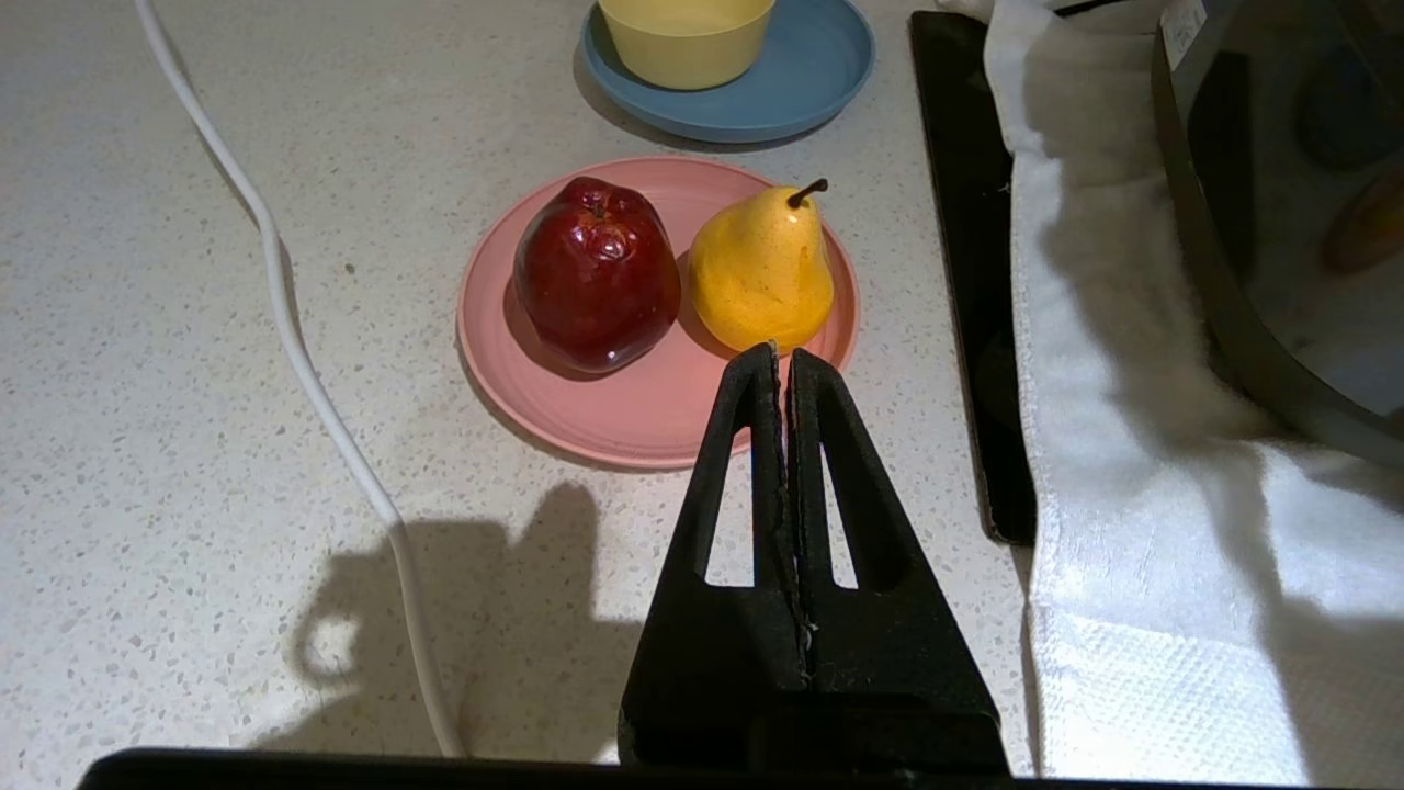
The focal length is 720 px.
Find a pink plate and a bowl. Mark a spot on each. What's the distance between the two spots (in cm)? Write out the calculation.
Pink plate: pixel (626, 418), depth ~ 35.4 cm
Bowl: pixel (689, 42), depth ~ 45.1 cm
Gap across the image ~ 23.9 cm
Depth gap = 45.1 - 35.4 = 9.7 cm
Distance = sqrt(gap across the image**2 + depth gap**2) = sqrt(23.9**2 + 9.7**2) = 25.8 cm
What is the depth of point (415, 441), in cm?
35.2
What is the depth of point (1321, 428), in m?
0.33
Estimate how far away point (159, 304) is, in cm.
38.8
